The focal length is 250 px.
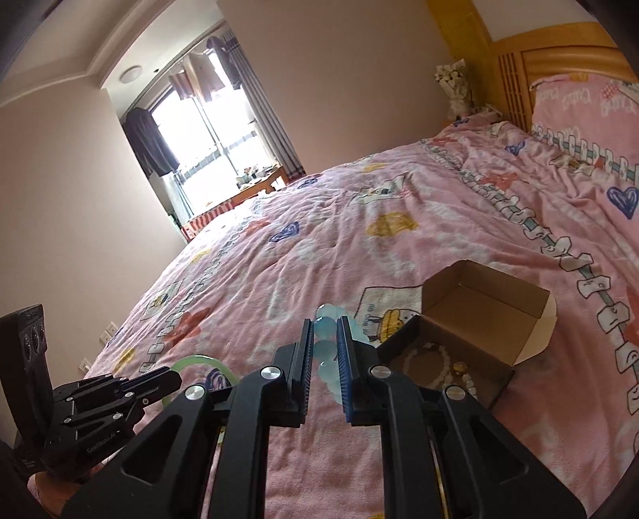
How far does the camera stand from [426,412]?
0.213 feet

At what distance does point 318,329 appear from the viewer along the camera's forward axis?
0.122 metres

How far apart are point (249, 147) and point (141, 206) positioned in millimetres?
1361

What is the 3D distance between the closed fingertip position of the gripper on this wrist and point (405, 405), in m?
0.072

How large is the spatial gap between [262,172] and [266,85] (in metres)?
0.866

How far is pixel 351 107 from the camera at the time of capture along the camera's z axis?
155.8 centimetres

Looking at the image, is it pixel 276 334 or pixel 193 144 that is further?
pixel 193 144

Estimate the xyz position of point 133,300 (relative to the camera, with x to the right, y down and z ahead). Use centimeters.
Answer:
(-151.9, 30.3, 154.0)

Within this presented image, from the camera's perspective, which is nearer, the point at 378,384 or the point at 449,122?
the point at 378,384

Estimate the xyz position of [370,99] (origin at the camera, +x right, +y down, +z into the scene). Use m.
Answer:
(0.351, -1.201, 1.489)

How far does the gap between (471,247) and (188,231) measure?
8.499 ft

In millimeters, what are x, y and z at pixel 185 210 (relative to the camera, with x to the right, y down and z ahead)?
(-1813, -697, 2864)

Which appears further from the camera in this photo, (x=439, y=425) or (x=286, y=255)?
(x=286, y=255)

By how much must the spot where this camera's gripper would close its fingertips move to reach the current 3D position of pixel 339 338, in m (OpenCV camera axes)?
(0.007, -0.003, -0.023)

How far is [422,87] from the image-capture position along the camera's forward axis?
1.327 meters

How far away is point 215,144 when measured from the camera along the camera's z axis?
251.5 cm

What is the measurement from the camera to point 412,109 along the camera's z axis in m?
1.444

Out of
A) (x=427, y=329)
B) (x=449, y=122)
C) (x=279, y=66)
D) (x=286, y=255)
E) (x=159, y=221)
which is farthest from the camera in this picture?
(x=159, y=221)

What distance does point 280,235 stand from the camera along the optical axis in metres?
0.813

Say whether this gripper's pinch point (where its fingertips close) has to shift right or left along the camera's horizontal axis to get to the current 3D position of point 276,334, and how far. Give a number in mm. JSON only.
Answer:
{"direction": "left", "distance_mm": 82}

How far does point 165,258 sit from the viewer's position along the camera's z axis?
6.295 ft

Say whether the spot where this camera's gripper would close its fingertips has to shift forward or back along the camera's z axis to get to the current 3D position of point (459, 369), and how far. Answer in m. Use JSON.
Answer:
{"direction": "forward", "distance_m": 0.109}

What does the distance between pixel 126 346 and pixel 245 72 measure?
2.246 meters

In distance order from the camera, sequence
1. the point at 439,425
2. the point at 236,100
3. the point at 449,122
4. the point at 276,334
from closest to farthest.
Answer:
the point at 439,425
the point at 276,334
the point at 449,122
the point at 236,100

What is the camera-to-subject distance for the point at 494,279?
0.933 ft

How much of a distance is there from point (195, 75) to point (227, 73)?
0.992 feet

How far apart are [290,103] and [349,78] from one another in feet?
1.643
